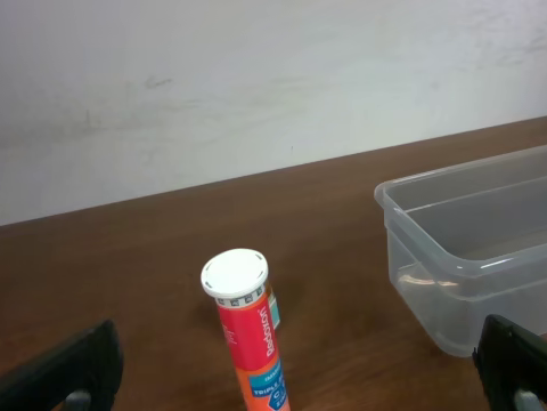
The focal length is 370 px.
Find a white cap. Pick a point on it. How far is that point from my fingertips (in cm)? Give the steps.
Where the fingertips would meet: pixel (299, 337), depth ≈ 9.5 cm
White cap: pixel (235, 273), depth ≈ 18.3 cm
Forward = object depth - fingertip depth = 18.3 - 9.5 = 8.8 cm
Right of the fingertips ≈ -3.2 cm
Down from the fingertips ≈ -0.1 cm
Distance = √(forward² + right² + down²) = √(8.8² + (-3.2)² + (-0.1)²) = 9.4 cm
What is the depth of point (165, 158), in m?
0.59
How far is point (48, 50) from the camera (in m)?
0.49
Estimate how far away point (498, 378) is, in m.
0.09
